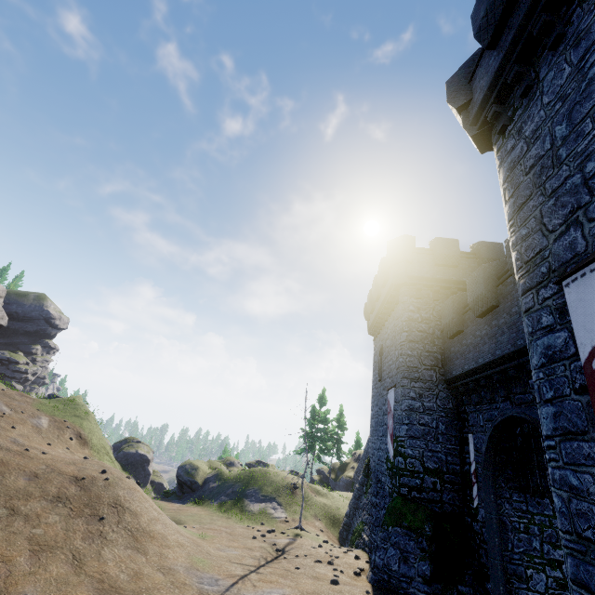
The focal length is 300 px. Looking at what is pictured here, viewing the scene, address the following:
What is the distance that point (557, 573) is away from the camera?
1049cm

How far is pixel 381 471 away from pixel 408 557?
621cm

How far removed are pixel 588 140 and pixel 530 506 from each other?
1286cm

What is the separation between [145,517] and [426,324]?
1647 centimetres

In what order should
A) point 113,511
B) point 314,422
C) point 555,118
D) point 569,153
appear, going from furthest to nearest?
point 314,422 → point 113,511 → point 555,118 → point 569,153

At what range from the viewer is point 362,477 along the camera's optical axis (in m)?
22.2

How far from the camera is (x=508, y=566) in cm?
1064

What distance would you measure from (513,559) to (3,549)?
16507mm

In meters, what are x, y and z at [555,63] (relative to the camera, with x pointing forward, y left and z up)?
(6.42, -5.57, 5.05)

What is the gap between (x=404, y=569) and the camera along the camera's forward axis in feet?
38.4

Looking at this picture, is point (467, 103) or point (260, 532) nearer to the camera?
point (467, 103)

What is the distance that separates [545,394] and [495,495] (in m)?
8.66

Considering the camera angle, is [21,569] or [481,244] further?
[481,244]

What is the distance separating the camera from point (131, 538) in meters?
11.0

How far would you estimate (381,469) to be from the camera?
715 inches

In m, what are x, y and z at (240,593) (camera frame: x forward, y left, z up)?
(9.64, 1.85, -9.60)

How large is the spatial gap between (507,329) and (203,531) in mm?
18810

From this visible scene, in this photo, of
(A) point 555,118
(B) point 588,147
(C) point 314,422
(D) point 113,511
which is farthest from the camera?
(C) point 314,422

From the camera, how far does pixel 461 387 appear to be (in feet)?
46.4

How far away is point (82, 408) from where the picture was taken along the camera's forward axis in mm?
23062

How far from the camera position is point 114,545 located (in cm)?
1037

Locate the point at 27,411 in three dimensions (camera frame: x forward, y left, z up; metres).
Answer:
(18.83, 17.09, -7.21)
